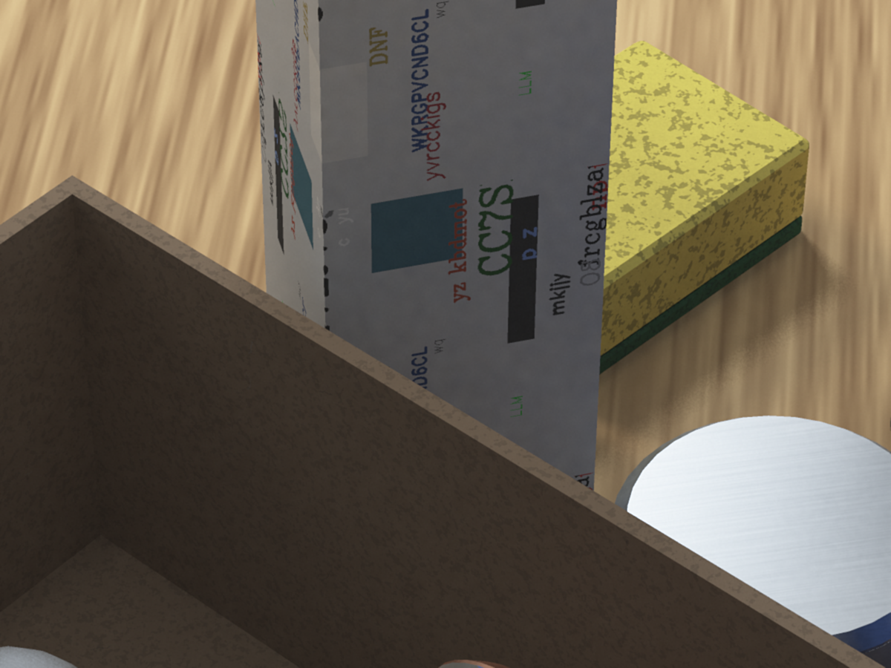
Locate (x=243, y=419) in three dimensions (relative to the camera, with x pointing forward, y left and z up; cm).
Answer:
(87.8, 4.8, -2.0)

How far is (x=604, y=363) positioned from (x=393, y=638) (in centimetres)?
14.6

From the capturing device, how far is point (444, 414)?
32.38 inches

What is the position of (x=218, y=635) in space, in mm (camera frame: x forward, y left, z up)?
(931, 57, -76)

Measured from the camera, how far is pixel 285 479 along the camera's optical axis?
0.88 meters

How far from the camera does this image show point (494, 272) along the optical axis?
0.87 meters

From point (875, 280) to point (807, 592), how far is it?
16.0 cm

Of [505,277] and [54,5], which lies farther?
[54,5]

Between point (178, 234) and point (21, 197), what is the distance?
49mm

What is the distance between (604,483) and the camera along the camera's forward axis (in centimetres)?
97.5

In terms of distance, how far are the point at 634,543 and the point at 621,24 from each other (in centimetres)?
35.1

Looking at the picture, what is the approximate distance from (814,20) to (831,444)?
0.22m

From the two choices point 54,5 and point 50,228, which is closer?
point 50,228

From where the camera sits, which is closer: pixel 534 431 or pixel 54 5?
pixel 534 431

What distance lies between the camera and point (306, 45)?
0.82 metres

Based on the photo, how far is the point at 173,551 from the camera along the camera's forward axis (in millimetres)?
935

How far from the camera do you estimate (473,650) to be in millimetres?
864

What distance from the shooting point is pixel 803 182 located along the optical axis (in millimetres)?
1034

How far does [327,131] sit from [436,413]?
6.7 cm

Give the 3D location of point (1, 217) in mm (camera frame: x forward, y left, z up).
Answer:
(1052, 127, 33)

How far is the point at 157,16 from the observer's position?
1.12 meters
